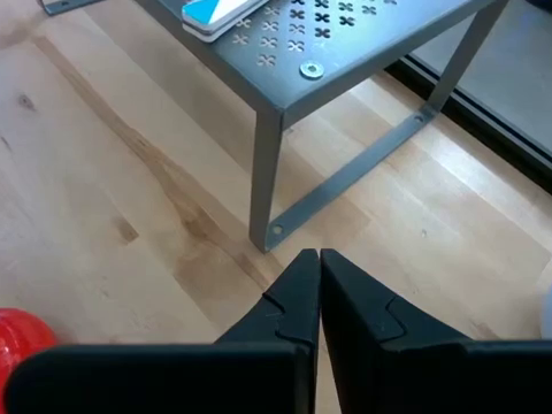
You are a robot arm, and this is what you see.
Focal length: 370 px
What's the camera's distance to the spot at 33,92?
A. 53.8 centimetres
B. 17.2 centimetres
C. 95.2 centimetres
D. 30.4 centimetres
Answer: D
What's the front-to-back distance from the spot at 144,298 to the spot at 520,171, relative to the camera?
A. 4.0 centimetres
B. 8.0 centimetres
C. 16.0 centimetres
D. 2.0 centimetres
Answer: B
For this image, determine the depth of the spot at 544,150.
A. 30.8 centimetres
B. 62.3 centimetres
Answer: A
